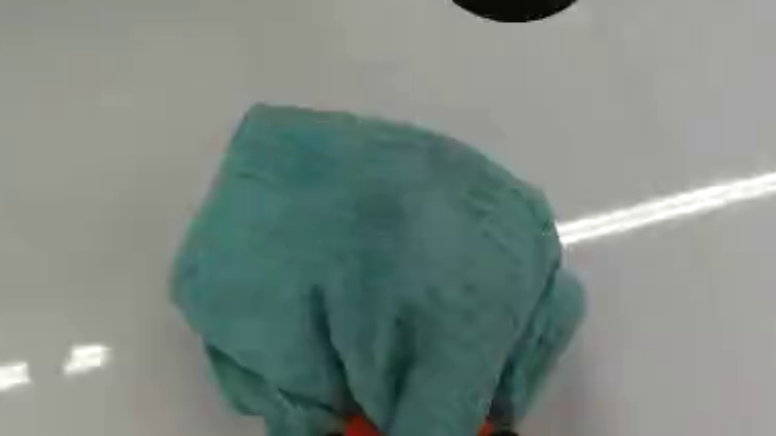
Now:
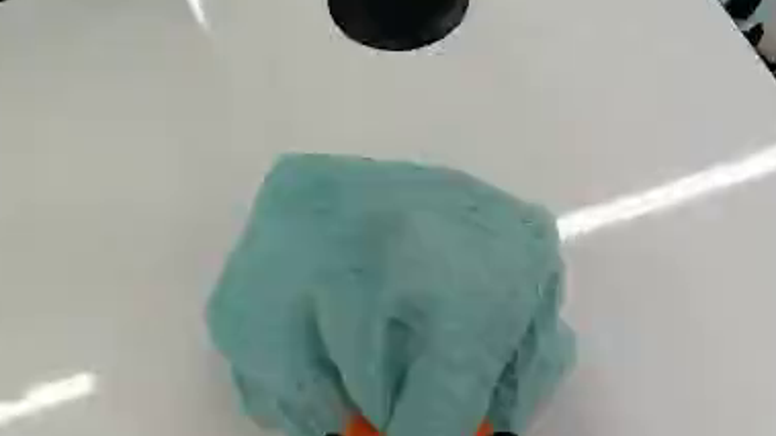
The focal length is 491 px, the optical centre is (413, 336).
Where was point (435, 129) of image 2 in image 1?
[554, 115]
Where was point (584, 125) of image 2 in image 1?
[723, 122]
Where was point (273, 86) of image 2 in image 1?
[371, 55]
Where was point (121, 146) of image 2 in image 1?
[200, 111]
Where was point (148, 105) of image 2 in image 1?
[231, 67]
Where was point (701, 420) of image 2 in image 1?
out of view
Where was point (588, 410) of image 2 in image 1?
out of view
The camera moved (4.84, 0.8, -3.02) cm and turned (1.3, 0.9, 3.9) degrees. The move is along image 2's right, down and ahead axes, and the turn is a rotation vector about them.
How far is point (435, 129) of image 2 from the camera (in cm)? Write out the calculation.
Same point in image 1: (554, 115)
Lens distortion: small
With the camera's turn undone = (554, 115) rotated by (-1.3, -0.9, -3.9) degrees = (530, 120)
Shift in x = 530 - 435 = 95 px
Pixels from centre = 530 - 413 = 117 px
Depth = (focal length * move right - pixels from centre * move ahead) / shift = (491 * 4.84 - 117 * (-3.02)) / 95 = (2376.44 - (-353.34)) / 95 = 2729.78 / 95 = 28.7 cm
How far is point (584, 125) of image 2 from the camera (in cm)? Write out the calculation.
Same point in image 1: (723, 122)
Lens distortion: small
With the camera's turn undone = (723, 122) rotated by (-1.3, -0.9, -3.9) degrees = (695, 117)
Shift in x = 695 - 584 = 111 px
Pixels from centre = 695 - 413 = 282 px
Depth = (focal length * move right - pixels from centre * move ahead) / shift = (491 * 4.84 - 282 * (-3.02)) / 111 = (2376.44 - (-851.64)) / 111 = 3228.08 / 111 = 29.1 cm
